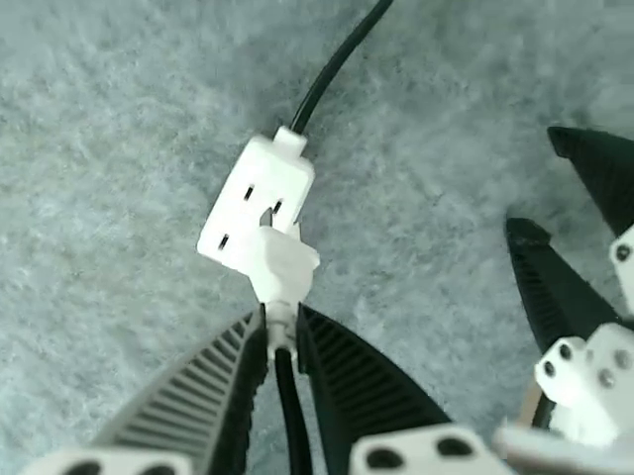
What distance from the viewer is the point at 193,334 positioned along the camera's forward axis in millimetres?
213

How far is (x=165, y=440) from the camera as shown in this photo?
3.02 inches

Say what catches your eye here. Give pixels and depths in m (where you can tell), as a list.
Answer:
- outlet socket block (254, 203): 0.170 m
- plug (281, 259): 0.138 m
- gray counter (109, 148): 0.178 m
- black cord (289, 416)

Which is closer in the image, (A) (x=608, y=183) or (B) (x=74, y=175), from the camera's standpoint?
(A) (x=608, y=183)

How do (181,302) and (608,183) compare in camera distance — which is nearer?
(608,183)

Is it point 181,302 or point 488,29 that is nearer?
point 488,29

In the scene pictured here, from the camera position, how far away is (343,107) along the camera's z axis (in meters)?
0.175

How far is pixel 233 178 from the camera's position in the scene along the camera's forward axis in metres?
0.167

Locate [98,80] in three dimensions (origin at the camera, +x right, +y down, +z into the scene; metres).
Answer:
(-0.081, -0.059, 0.169)

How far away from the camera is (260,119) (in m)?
0.175

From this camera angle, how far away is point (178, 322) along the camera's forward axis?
21.0cm

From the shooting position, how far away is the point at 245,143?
17.9cm

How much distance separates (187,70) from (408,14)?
0.276ft

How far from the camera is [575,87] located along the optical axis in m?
0.175

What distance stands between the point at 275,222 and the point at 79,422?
0.156m

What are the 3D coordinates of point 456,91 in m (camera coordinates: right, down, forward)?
(0.055, -0.057, 0.174)

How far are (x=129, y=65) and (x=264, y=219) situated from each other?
0.249 ft

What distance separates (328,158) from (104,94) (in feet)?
0.292
